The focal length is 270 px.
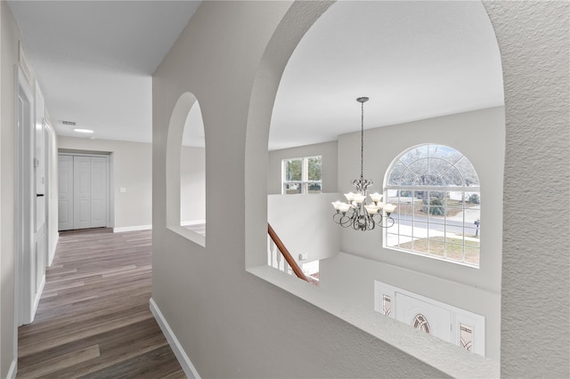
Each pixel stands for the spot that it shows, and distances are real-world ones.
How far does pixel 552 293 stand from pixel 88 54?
10.7 feet

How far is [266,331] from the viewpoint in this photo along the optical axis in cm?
112

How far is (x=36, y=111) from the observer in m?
2.93

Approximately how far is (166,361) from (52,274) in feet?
9.69

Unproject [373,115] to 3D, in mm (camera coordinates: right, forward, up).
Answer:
(1383, 4238, 1161)

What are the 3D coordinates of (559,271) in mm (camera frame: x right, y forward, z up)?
(427, 422, -128)

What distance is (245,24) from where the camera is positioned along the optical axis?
1.26m

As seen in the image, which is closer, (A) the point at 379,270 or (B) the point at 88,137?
(A) the point at 379,270

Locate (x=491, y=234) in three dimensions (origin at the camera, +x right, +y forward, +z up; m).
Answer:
(2.96, 3.90, -0.65)

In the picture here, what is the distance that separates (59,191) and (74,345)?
6118 mm

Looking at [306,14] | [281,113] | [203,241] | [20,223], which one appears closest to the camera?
[306,14]

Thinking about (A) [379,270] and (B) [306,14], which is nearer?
(B) [306,14]

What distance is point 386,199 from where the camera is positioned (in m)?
5.25

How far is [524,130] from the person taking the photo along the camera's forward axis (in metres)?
0.47

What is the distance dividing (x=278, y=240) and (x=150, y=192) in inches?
256

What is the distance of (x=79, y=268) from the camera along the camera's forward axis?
412 centimetres

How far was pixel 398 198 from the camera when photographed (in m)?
5.14

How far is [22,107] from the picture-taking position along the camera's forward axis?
235 centimetres

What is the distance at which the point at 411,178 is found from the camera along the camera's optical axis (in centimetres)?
490

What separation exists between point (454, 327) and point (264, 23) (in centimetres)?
499

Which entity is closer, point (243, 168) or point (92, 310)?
point (243, 168)

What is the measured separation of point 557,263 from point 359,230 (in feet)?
17.5

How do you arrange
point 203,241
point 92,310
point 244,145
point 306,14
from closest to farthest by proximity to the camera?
point 306,14 → point 244,145 → point 203,241 → point 92,310
